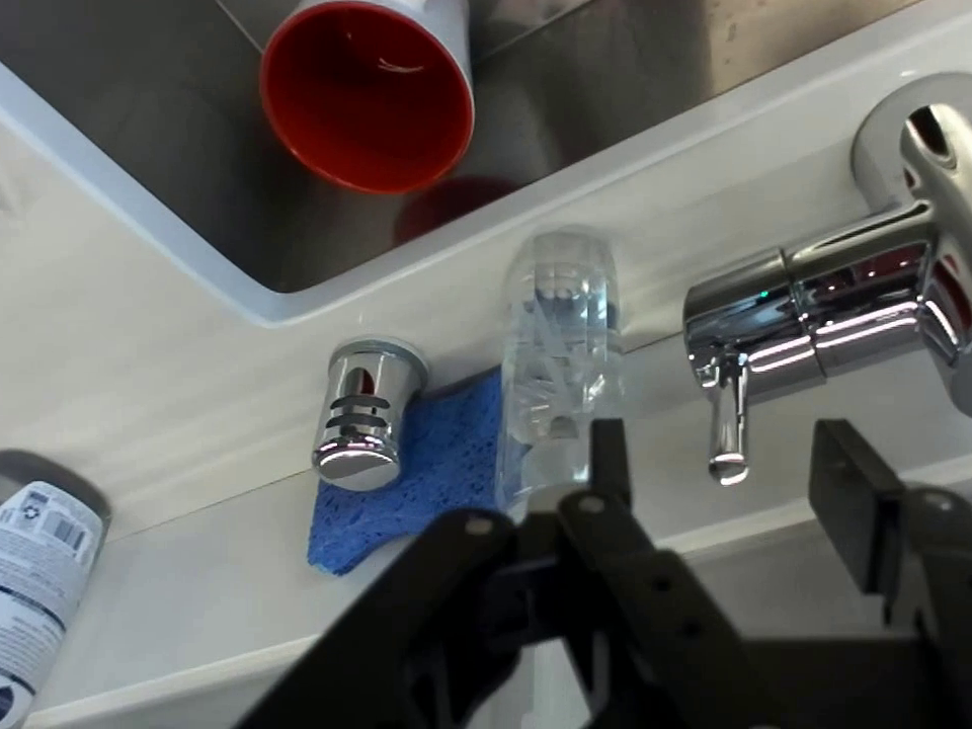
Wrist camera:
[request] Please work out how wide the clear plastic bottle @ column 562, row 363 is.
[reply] 44 millimetres
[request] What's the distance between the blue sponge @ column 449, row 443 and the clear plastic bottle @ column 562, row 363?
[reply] 86 millimetres
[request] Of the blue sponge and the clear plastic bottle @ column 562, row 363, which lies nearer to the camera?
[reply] The clear plastic bottle
